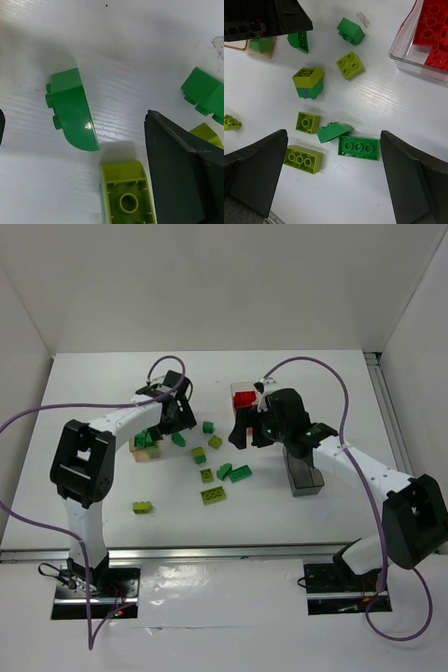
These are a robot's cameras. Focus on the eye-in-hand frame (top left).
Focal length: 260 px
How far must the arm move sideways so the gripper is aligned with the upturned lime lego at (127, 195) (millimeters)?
right 41 mm
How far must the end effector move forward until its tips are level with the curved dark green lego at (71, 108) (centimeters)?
0.7 cm
